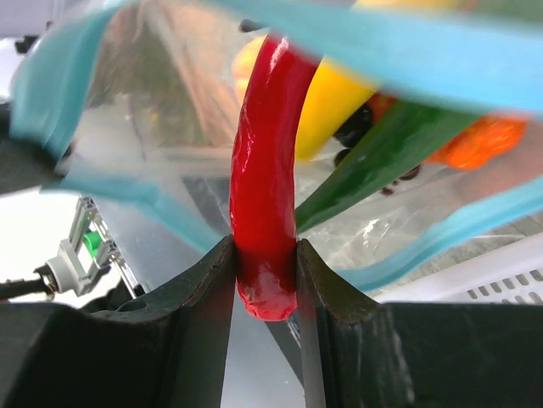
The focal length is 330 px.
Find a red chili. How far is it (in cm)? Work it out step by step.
Location: (263, 220)
Edges: (256, 316), (281, 39)
Size in pixels = √((281 - 256)² + (316 - 39)²) = 278 px
Physical size ≈ 10.4 cm
Depth = focal length · physical size / size in pixels = 330 · 10.4 / 278 = 12.3 cm
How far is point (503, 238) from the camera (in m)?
0.242
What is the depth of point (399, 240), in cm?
29.8
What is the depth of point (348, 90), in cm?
14.6
